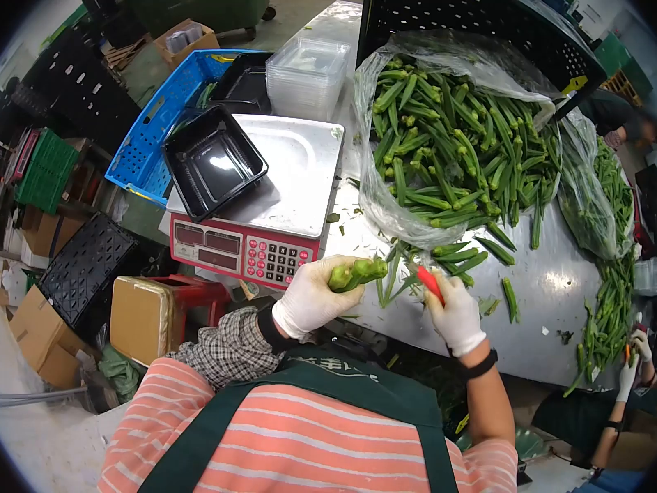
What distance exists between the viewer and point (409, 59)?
448 millimetres

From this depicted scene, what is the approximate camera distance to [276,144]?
408mm

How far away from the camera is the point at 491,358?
29.2cm

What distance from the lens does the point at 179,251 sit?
17.24 inches

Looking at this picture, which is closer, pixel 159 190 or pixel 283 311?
pixel 283 311

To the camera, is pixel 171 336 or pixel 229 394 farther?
pixel 171 336

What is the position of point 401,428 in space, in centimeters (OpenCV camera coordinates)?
(6.9, 17.3, 18.6)

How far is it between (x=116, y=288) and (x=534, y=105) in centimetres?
151.7

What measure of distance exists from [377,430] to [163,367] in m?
0.241

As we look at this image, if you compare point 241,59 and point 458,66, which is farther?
point 241,59

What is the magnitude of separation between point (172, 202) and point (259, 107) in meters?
0.283

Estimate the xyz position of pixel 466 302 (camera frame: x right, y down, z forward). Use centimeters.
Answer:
(19.9, 8.2, 32.0)

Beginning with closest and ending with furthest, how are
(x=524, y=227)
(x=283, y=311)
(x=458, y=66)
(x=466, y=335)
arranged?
(x=283, y=311) < (x=466, y=335) < (x=458, y=66) < (x=524, y=227)

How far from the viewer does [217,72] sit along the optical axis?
2.536 ft

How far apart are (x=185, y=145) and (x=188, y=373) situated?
1.292 feet

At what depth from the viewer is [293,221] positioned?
38.8cm

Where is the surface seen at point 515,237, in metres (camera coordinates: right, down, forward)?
(0.459, -0.023, 0.496)

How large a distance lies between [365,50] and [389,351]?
4.145ft

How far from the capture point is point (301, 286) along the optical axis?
0.895 ft

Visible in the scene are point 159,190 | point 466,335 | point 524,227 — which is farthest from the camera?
point 159,190

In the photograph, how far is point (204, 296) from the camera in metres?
1.027

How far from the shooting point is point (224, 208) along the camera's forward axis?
39.2 centimetres

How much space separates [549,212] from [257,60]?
942mm
